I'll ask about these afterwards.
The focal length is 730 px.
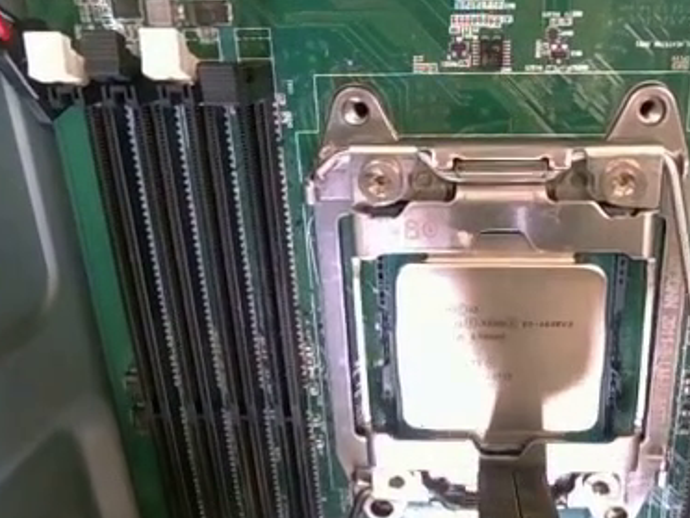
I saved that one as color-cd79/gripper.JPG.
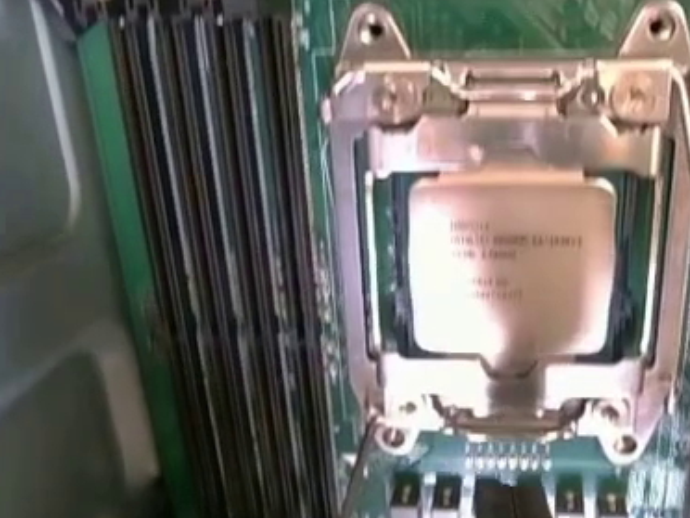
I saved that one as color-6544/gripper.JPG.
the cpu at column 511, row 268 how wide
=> Approximately 1.7 in
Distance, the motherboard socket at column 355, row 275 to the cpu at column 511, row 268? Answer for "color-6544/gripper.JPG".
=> Approximately 1.4 in
